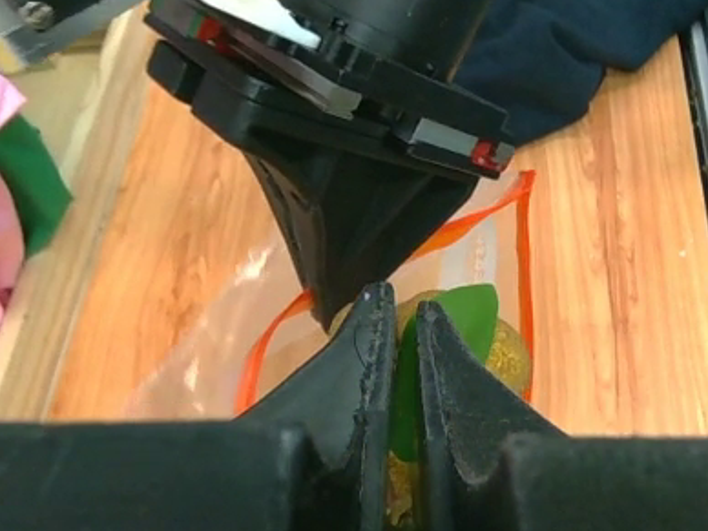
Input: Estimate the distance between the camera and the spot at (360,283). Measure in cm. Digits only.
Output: 25.0
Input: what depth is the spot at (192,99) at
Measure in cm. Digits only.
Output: 19.1
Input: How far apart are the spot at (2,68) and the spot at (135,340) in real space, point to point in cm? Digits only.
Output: 39.4
